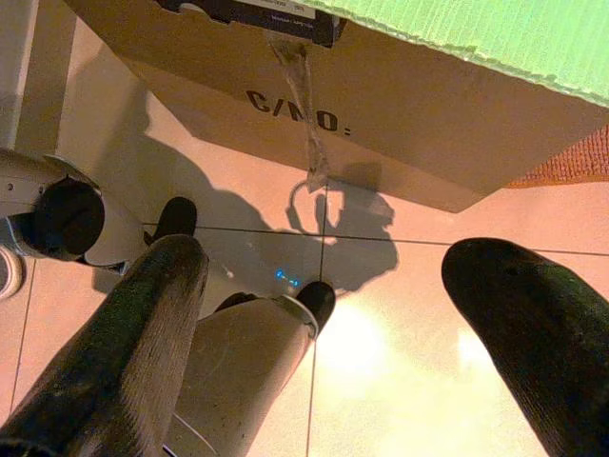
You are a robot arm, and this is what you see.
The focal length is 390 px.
Not the pixel distance, the real one: how far is the spot at pixel (516, 276) from the spot at pixel (69, 284) (centimeters)? 77.9
Camera-to-spot at pixel (154, 222) range (centimeters)? 67.4
Does the spot at pixel (560, 46) or the spot at pixel (289, 200) sit farther from the camera? spot at pixel (289, 200)
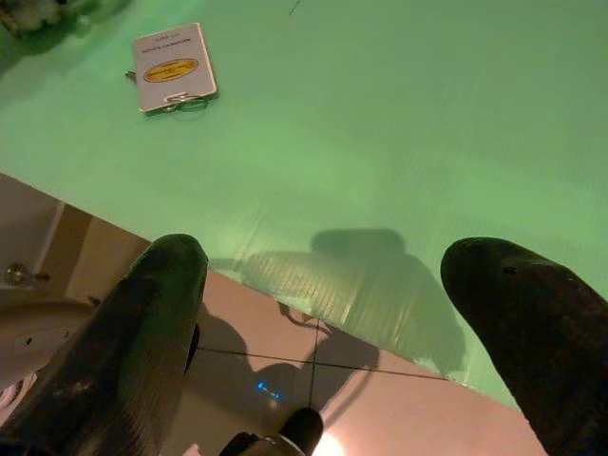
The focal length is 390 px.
Not the pixel distance, the real one: how far is the spot at pixel (171, 87) from the spot at pixel (379, 277) (centimeters)? 16.8
Camera-to-spot at pixel (242, 160) range (centimeters)? 21.4
Does the spot at pixel (92, 182) or the spot at pixel (363, 368) sit farther from the camera? spot at pixel (363, 368)
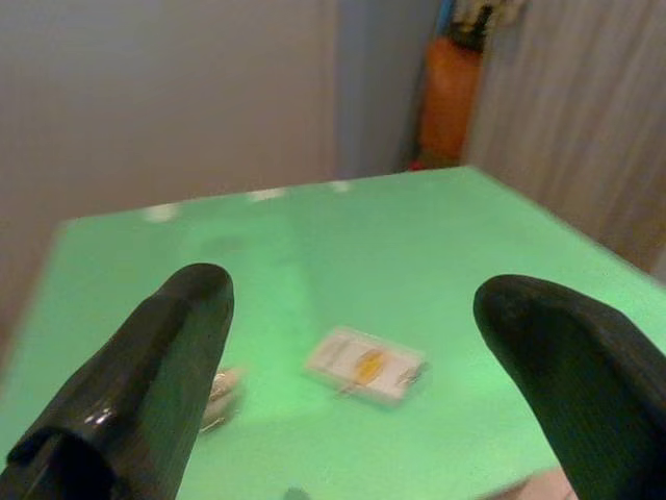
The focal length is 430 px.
Not the pixel distance, the real one: how far is the spot at pixel (230, 59) from the spot at pixel (573, 195) (centimeters)? 76.2
Camera-to-spot at pixel (338, 79) range (centimeters)? 100.8
Does the spot at pixel (279, 19) or the spot at pixel (208, 318) sit farther from the camera? spot at pixel (279, 19)
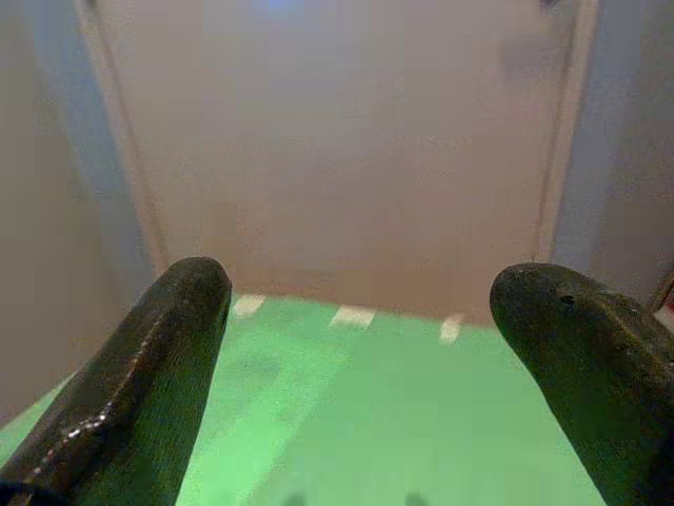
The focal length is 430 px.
Not the pixel distance, the real one: how far is the spot at pixel (125, 430) from the spot at pixel (558, 323) (centimeters)? 7.4
Camera-to-spot at pixel (558, 323) range (centimeters)? 7.9
Does the spot at pixel (259, 101) or the spot at pixel (121, 356) sit farther from the camera? spot at pixel (259, 101)
